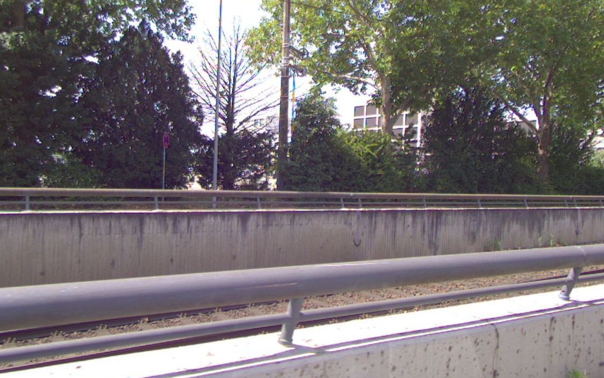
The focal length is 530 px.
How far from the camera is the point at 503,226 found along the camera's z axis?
56.0ft

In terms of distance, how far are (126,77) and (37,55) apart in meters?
3.29

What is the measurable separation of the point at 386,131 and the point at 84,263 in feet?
67.8

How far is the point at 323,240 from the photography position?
12.6m

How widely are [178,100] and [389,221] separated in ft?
38.3

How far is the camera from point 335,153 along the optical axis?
26603 mm

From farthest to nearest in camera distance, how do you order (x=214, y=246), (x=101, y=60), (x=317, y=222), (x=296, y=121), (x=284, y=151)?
(x=284, y=151) → (x=296, y=121) → (x=101, y=60) → (x=317, y=222) → (x=214, y=246)

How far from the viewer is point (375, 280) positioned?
38.1 ft

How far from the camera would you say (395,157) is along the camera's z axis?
95.7 feet

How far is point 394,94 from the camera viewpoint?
3095 cm

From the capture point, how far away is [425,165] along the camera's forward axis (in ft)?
104

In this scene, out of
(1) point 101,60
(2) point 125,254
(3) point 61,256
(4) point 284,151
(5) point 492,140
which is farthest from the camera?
(5) point 492,140

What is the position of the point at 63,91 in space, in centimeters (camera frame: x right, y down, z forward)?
(-868, -340, 1852)

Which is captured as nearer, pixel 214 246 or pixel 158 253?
pixel 158 253

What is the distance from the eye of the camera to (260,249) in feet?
37.9

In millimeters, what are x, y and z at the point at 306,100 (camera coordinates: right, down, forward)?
(188, -4019, 25237)

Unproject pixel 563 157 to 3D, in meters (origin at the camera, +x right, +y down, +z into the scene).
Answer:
(18.10, -2.13, 39.27)

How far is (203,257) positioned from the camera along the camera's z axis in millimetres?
10724

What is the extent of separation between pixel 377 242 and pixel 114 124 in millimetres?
11949

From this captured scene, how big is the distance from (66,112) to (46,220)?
1164 centimetres

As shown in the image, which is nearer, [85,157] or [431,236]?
[431,236]

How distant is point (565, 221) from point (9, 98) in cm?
1970

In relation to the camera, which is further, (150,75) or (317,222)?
(150,75)
